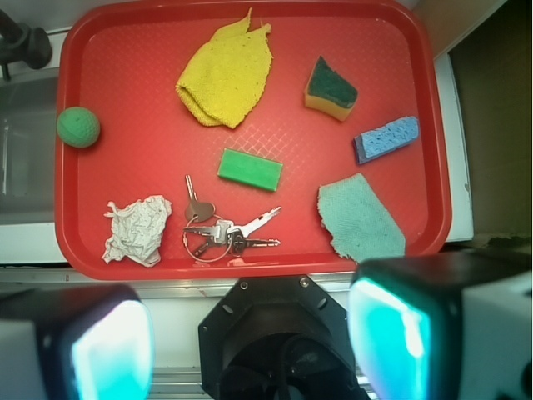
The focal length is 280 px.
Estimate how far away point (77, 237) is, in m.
0.276
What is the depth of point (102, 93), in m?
0.288
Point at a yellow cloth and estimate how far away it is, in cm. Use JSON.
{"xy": [221, 83], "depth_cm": 28.8}
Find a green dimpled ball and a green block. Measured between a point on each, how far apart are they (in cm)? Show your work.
Green dimpled ball: at (78, 125), depth: about 25.9 cm
Green block: at (239, 167), depth: about 27.7 cm
Difference in the image plane: about 16.2 cm
Depth difference = 27.7 - 25.9 = 1.8 cm
Total distance = sqrt(difference in the image plane^2 + depth difference^2) = sqrt(16.2^2 + 1.8^2) = 16.3 cm
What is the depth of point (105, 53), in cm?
29.1
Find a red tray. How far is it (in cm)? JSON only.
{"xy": [127, 54], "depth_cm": 29.2}
